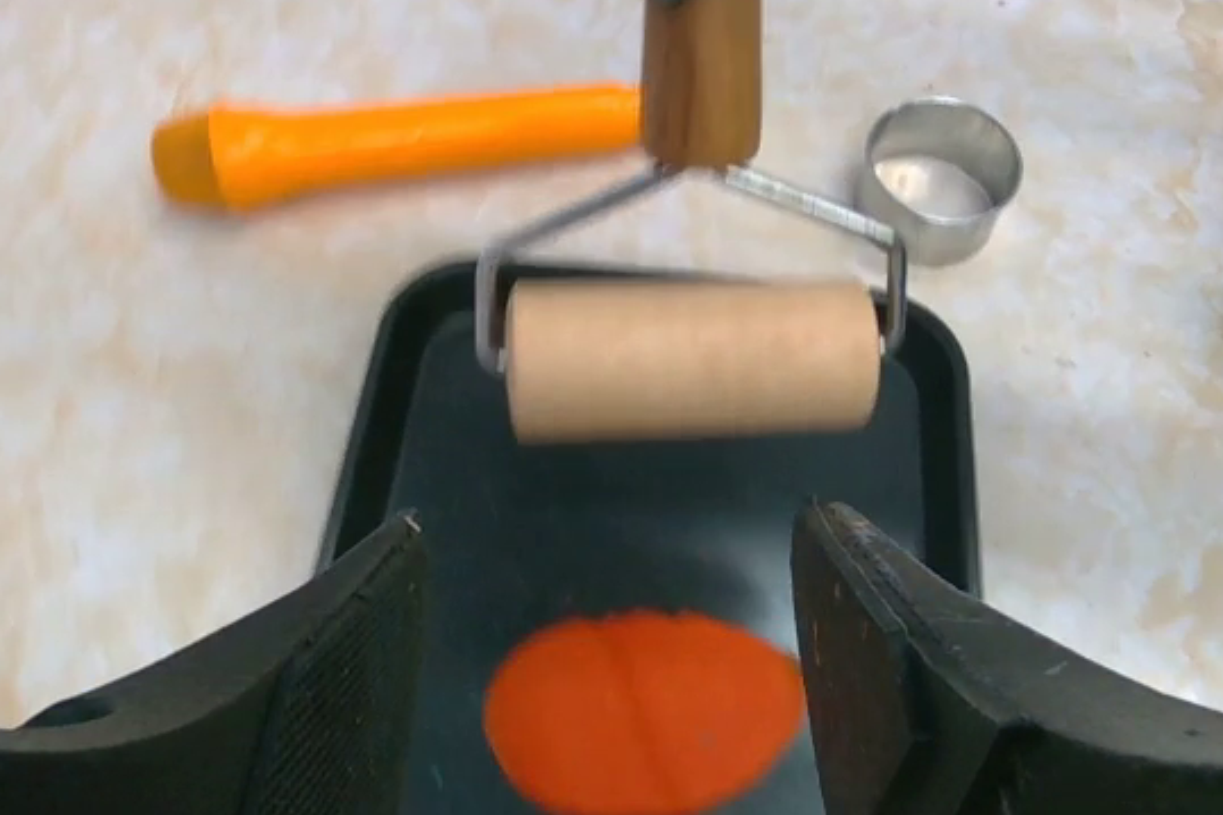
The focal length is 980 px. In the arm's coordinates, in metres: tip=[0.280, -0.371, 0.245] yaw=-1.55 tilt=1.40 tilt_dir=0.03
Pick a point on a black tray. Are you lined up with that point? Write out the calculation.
Black tray: pixel (570, 532)
Spot straight below the gripper: (657, 779)
Gap right in the picture ≈ -0.033 m
Gap up in the picture ≈ 0.093 m
Picture right, in the arm's axes = (cos(yaw), sin(yaw)) = (cos(-1.55), sin(-1.55)) = (0.021, -1.000)
Picture up, in the arm's axes = (-sin(yaw), cos(yaw)) = (1.000, 0.021)
Move = gap right × picture right + gap up × picture up = -0.033 × (0.021, -1.000) + 0.093 × (1.000, 0.021) = (0.092, 0.035) m
New position = tip + move = (0.280, -0.371) + (0.092, 0.035) = (0.372, -0.336) m
Distance to move = √(0.092² + 0.035²) = 0.098 m
Lined up (within 0.02 m)? 0.098 ≥ 0.02, so no
